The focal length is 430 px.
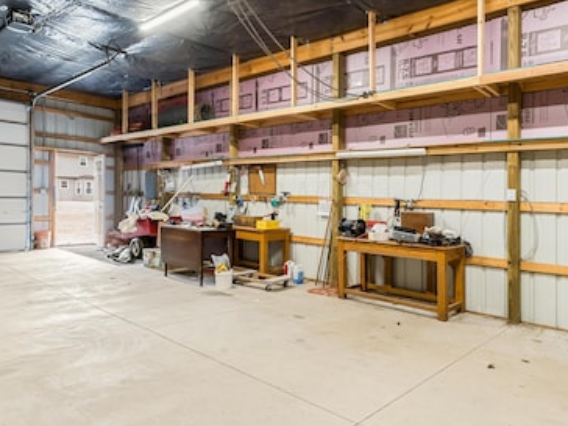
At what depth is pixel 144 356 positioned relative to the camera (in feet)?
10.5

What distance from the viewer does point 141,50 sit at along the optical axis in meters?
6.19

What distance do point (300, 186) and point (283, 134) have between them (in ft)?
2.84

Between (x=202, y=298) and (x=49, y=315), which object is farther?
(x=202, y=298)

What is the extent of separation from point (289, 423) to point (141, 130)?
7055 millimetres

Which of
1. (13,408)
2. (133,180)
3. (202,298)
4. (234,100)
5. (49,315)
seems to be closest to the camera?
(13,408)

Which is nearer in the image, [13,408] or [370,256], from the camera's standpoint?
[13,408]

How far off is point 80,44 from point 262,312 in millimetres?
4700

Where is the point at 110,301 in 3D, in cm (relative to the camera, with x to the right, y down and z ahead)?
(-194, 98, 475)

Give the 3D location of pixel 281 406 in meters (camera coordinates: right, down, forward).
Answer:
(-0.02, 1.10, 2.50)

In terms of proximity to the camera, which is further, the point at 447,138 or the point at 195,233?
the point at 195,233

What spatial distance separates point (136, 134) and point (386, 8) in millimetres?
5048

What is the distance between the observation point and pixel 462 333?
3904 mm

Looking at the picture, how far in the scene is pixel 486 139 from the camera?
14.6 feet

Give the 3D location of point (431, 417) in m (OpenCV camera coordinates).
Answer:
(0.80, 1.11, 2.42)

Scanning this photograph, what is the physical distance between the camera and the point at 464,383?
2872 millimetres

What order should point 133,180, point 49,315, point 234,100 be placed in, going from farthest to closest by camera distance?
1. point 133,180
2. point 234,100
3. point 49,315

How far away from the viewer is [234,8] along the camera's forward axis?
4692 mm

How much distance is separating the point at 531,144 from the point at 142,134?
6205 mm

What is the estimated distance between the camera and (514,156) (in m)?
4.23

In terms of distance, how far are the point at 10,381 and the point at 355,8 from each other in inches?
184

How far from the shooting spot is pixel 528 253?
4.24 meters

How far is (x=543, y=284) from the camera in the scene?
4.16 m
